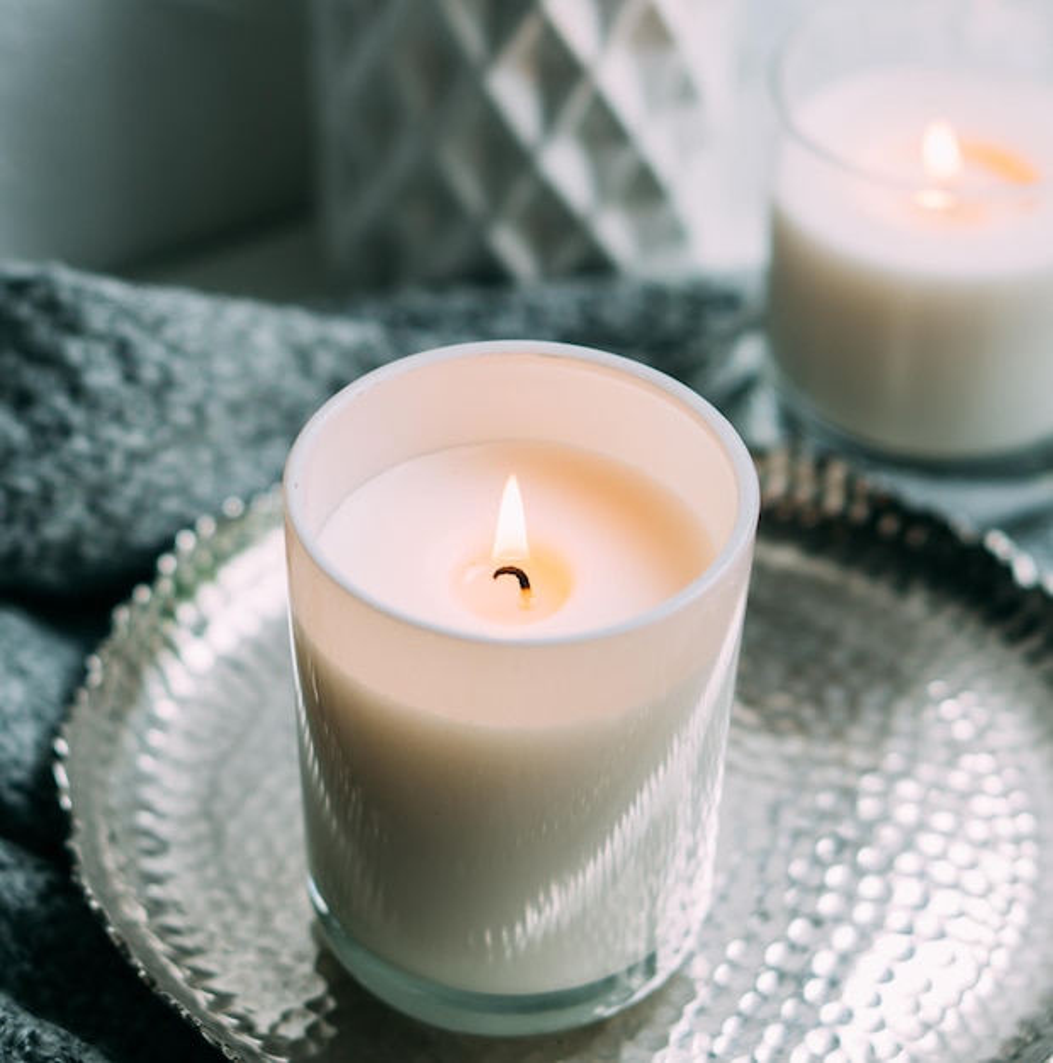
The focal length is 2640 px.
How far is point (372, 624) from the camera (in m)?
0.420
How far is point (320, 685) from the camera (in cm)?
44.5
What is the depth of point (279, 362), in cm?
59.5
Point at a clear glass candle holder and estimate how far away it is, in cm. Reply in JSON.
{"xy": [515, 714], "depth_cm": 42.3}
